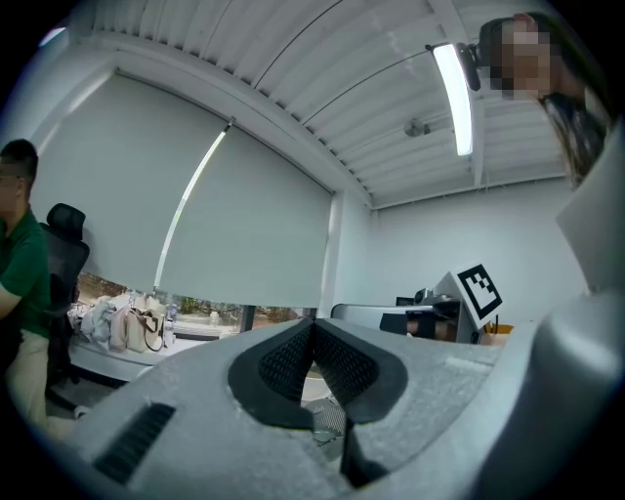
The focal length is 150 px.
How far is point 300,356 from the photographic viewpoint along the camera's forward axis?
8.6cm

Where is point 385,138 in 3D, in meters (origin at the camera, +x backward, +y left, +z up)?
(-1.555, -0.960, 1.426)

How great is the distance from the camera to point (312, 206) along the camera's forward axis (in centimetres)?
201.1

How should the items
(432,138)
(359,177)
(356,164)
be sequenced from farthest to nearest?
(359,177), (356,164), (432,138)

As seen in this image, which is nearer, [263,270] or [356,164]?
[263,270]

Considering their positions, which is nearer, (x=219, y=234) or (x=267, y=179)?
(x=219, y=234)

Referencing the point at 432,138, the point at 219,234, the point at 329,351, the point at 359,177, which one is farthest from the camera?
the point at 359,177

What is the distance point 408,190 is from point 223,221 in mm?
2997

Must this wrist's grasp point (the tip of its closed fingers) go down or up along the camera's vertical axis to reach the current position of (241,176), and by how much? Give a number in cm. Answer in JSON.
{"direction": "up", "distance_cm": 76.5}

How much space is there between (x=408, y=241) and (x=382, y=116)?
195.6 centimetres

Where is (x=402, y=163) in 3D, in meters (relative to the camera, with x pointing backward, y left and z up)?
(-1.874, -1.394, 1.279)

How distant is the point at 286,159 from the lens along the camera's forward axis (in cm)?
174.4

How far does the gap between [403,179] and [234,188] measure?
2571mm

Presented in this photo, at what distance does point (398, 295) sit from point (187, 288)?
8.922 ft

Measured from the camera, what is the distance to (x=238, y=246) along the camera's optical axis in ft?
4.135

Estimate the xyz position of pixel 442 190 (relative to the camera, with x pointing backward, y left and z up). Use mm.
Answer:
(-1949, -2252, 962)

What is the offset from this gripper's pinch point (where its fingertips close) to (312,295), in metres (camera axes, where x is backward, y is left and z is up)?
(-1.727, 0.007, -0.574)

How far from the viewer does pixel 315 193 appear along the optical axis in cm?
208.6

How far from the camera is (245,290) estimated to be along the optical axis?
4.133ft

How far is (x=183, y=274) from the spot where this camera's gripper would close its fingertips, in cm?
129.3

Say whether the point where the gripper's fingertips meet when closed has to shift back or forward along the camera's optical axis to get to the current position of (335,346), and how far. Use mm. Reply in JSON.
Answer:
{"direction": "back", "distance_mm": 29}

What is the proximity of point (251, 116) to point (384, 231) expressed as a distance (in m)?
2.765

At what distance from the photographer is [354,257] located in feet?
7.425

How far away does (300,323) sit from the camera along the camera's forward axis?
98mm

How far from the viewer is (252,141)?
1.413m

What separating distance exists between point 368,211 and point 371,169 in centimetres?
95.2
